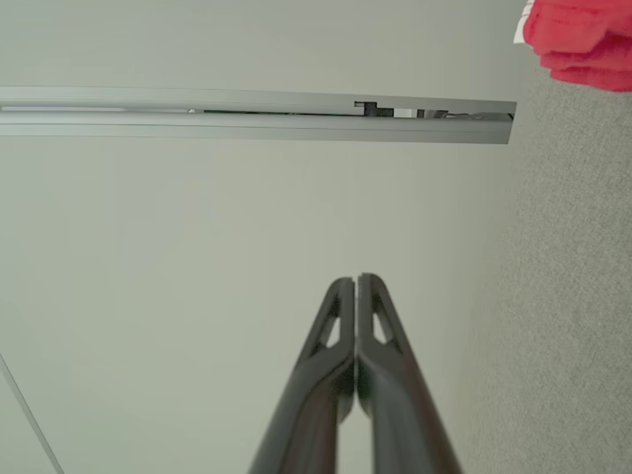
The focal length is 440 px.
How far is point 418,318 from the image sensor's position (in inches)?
31.68

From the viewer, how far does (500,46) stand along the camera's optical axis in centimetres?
60.6

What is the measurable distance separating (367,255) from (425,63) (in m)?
0.325

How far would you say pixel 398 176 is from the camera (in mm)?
706

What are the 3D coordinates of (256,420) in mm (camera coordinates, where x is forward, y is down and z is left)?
(939, 397, 128)

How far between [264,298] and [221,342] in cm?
13.8

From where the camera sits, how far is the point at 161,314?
85.5cm

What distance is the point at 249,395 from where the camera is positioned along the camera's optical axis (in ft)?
3.009

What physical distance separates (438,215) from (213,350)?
1.683ft

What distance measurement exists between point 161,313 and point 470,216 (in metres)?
0.600

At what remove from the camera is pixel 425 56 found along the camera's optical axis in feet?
2.056

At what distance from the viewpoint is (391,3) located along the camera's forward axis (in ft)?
1.986

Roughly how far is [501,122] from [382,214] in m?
0.237

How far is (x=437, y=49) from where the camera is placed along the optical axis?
0.621 m

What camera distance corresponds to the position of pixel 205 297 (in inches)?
32.81

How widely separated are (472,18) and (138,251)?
2.171ft

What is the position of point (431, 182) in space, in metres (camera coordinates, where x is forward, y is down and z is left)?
(0.704, -0.090, -0.189)

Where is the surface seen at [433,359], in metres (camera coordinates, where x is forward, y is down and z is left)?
(0.837, 0.243, -0.233)
